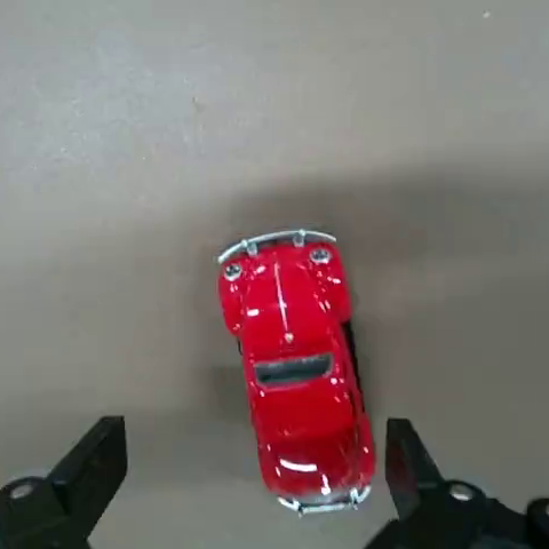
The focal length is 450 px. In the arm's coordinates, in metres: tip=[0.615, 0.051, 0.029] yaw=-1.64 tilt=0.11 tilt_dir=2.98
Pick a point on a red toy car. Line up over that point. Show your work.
Red toy car: at (293, 367)
Where the gripper would land: (258, 424)
Error right in the image ≈ 0.013 m
Error up in the image ≈ 0.022 m
Image right, in the arm's axes = (cos(yaw), sin(yaw)) = (cos(-1.64), sin(-1.64)) = (-0.069, -0.998)
Image up, in the arm's axes = (-sin(yaw), cos(yaw)) = (0.998, -0.069)
Move = error right × image right + error up × image up = 0.013 × (-0.069, -0.998) + 0.022 × (0.998, -0.069) = (0.021, -0.014) m
New position = tip + move = (0.615, 0.051) + (0.021, -0.014) = (0.636, 0.037) m
Length of the move = √(0.021² + (-0.014)²) = 0.025 m
Lined up to begin with (within 0.02 m)? 0.025 ≥ 0.02, so no
